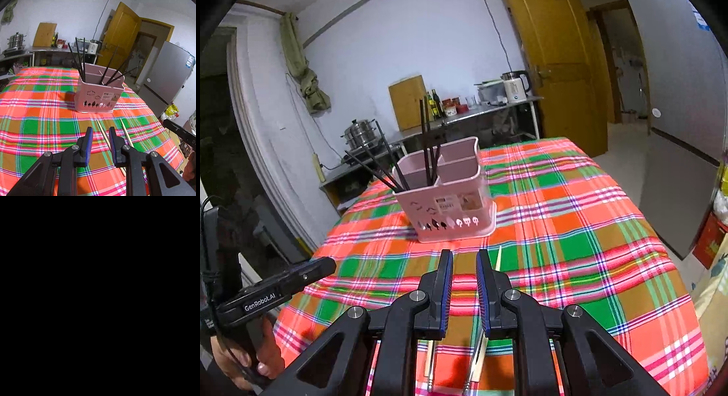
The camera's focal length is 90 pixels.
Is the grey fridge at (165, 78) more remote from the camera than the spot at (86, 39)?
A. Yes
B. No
B
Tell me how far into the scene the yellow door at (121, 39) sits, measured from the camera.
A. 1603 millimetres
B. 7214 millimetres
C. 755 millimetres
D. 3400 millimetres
A
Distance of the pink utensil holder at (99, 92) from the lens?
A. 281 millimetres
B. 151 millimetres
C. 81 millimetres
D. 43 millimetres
A
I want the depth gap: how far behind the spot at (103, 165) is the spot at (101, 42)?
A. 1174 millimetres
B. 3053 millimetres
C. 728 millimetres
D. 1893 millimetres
A
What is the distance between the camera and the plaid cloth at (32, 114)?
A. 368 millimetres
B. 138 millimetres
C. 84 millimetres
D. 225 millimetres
D
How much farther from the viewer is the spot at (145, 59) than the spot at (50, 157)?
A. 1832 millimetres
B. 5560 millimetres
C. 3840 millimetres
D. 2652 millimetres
D
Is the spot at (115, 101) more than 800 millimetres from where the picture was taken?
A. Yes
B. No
B
